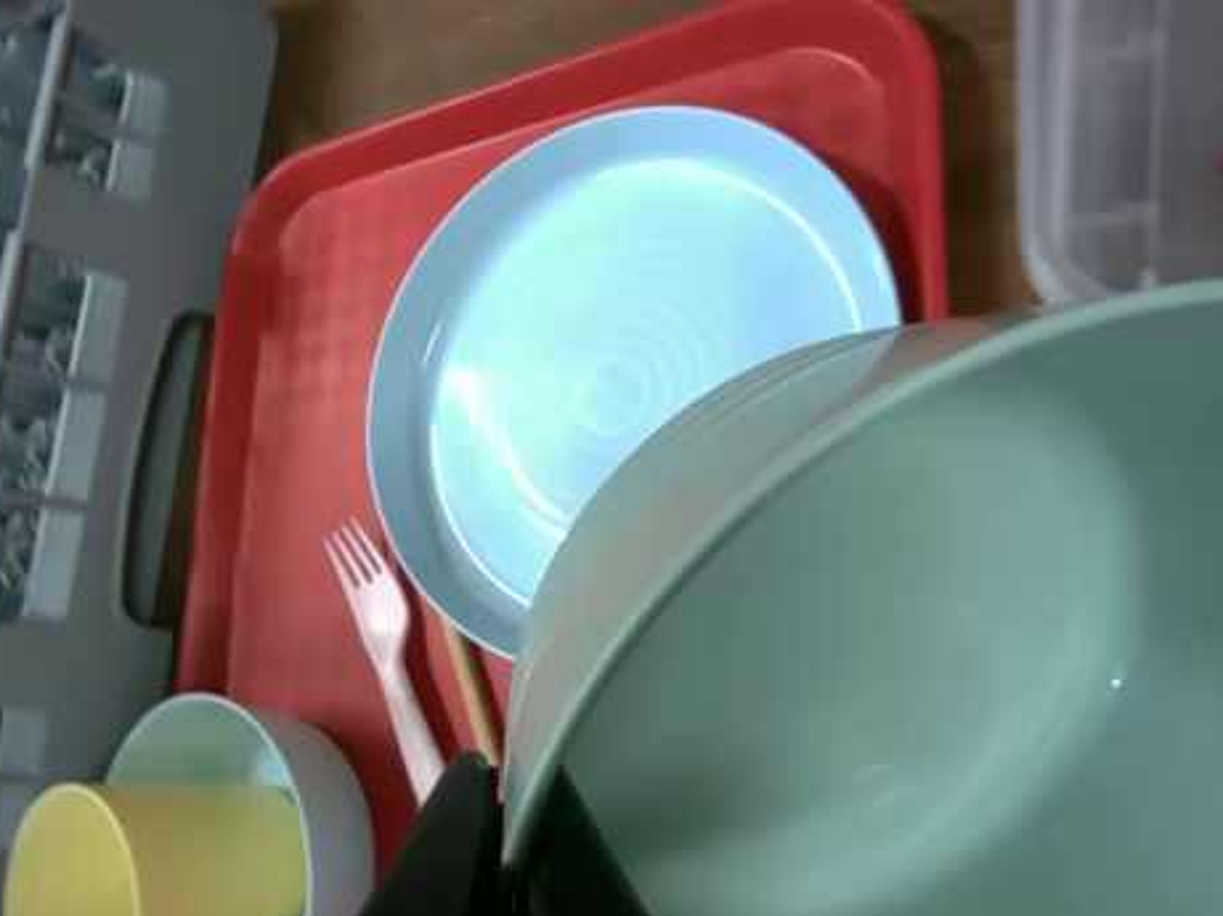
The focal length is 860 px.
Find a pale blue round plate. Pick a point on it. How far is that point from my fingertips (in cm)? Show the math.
Where the fingertips would meet: pixel (502, 792), depth: about 9.5 cm
Pale blue round plate: pixel (656, 253), depth: about 28.8 cm
Forward = object depth - fingertip depth = 28.8 - 9.5 = 19.3 cm
Right of the fingertips: about 5.1 cm
Down from the fingertips: about -10.9 cm
Straight-line distance = sqrt(forward^2 + right^2 + down^2) = sqrt(19.3^2 + 5.1^2 + (-10.9)^2) = 22.7 cm
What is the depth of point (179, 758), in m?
0.341
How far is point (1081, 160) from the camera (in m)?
0.229
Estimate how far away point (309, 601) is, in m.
0.356
